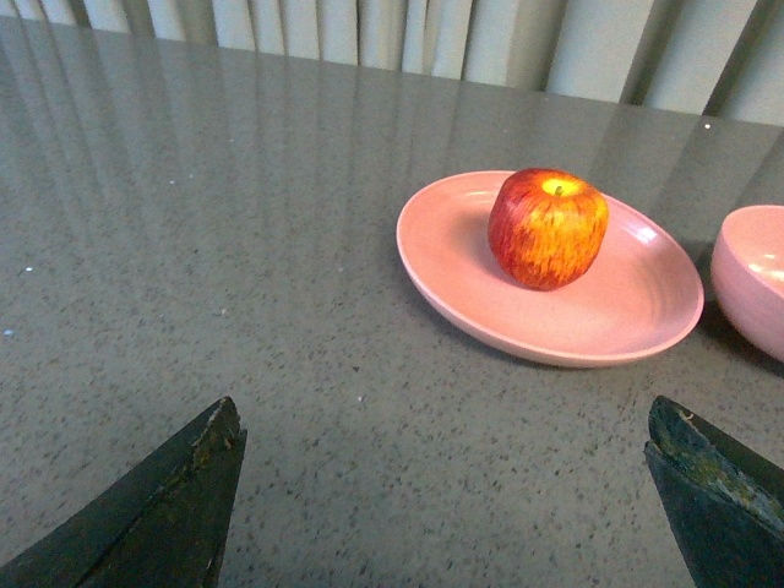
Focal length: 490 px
If the goal is clearance from the bowl at column 741, row 276, is the correct sideways move for the gripper right or left?
[A] right
[B] left
Answer:
[B] left
To get the apple over to the bowl at column 741, row 276, would it have to go right or left in the image?
[A] right
[B] left
Answer:
[A] right
Would moving right or moving left take the gripper toward the wide pink plate at column 638, row 300?
[A] right
[B] left
Answer:
[A] right
